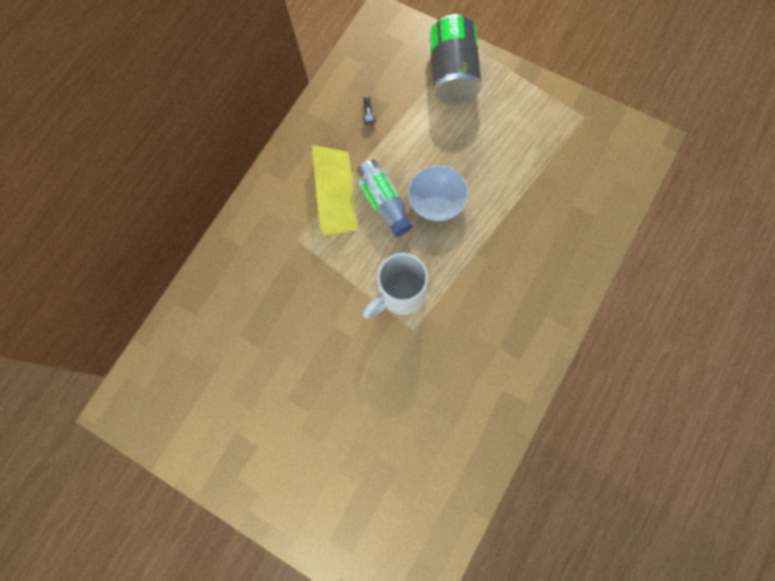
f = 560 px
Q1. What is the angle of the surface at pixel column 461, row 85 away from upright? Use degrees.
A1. 0

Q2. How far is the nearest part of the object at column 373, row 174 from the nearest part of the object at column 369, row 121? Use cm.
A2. 8

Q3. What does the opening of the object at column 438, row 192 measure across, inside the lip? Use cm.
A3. 8

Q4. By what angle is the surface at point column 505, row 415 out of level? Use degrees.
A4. 0

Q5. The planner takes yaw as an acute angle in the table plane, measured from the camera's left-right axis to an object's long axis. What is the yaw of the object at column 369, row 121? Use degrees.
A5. 83

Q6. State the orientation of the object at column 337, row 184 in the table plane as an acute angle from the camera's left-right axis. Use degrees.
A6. 83

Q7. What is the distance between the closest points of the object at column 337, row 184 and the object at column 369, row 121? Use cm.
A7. 5

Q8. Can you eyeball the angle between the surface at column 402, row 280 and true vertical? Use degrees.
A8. 90

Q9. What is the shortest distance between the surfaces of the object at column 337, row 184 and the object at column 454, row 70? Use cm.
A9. 16

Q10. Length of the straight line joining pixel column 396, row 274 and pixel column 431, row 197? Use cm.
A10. 13

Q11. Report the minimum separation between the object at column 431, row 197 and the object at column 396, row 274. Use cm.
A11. 7

